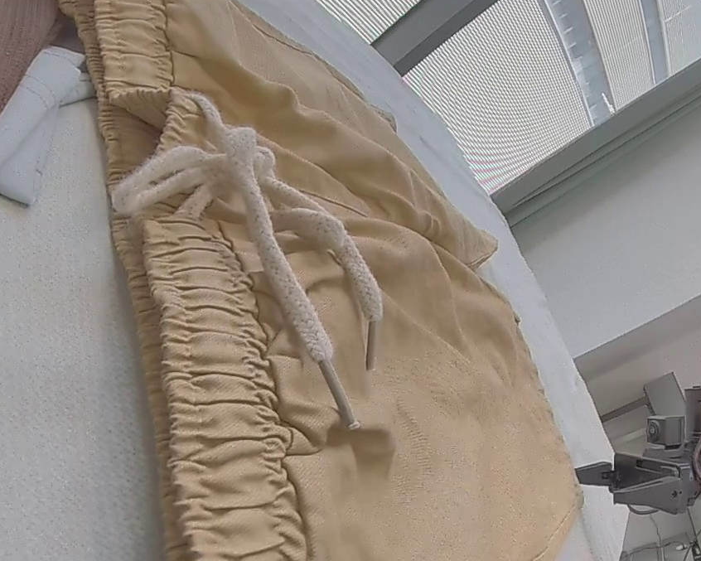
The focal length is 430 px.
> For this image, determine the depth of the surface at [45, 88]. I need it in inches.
4.6
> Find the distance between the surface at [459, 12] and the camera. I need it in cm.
136.6
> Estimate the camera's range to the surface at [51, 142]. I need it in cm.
11.9
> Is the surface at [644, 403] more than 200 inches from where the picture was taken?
No
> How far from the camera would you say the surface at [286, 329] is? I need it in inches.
5.5
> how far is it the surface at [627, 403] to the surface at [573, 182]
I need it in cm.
127.1
